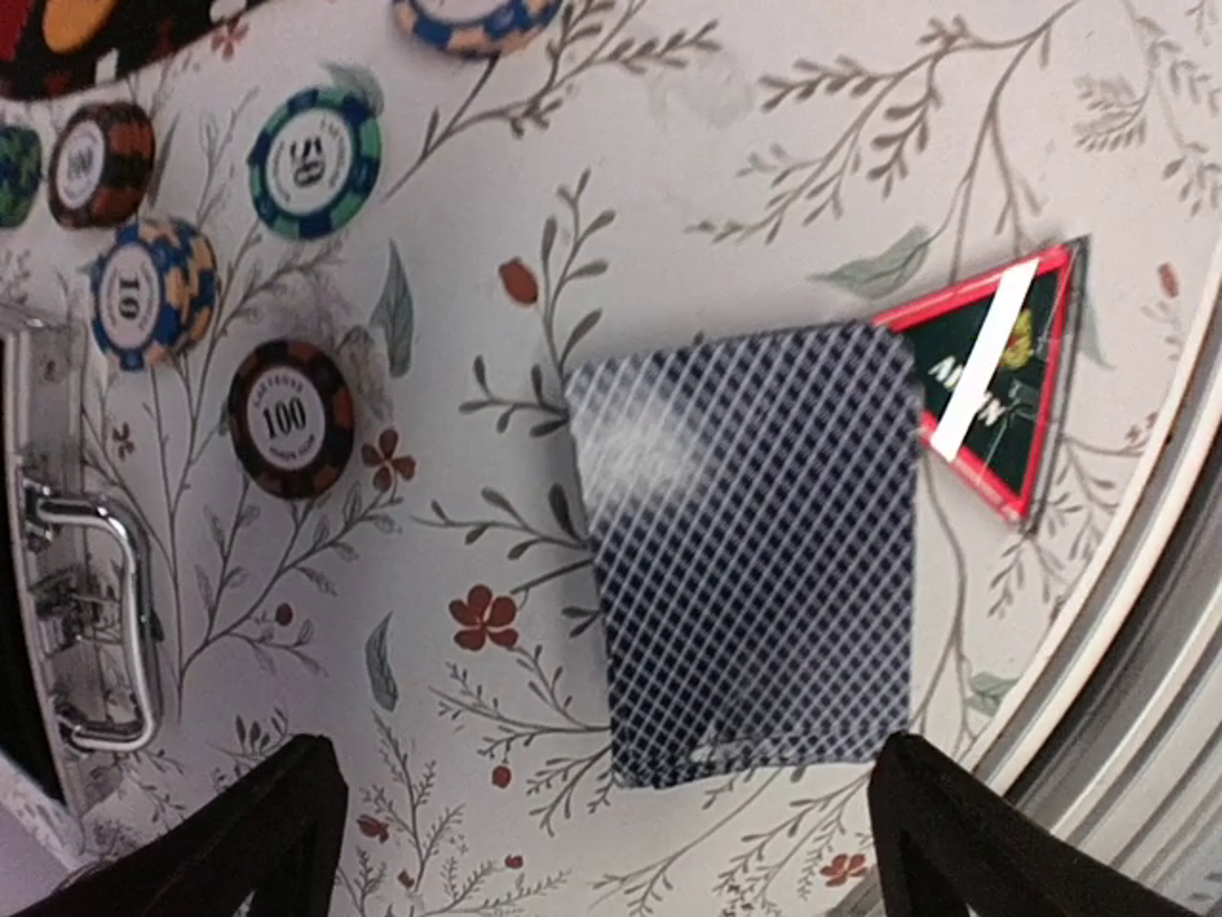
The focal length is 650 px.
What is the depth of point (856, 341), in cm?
10.8
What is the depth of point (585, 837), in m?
0.167
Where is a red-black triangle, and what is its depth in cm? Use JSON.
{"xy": [999, 459], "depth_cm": 12.5}
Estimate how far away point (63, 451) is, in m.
0.166
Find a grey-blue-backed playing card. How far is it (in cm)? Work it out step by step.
Position in the image: (749, 463)
Opposite edges: (597, 575), (913, 534)
Size in pixels = √((913 − 597)² + (575 − 534)²) = 319 px
Real size ≈ 6.0 cm
Distance from the camera = focal length × real size ÷ size in pixels = 650 × 6.0 ÷ 319 = 12.2 cm
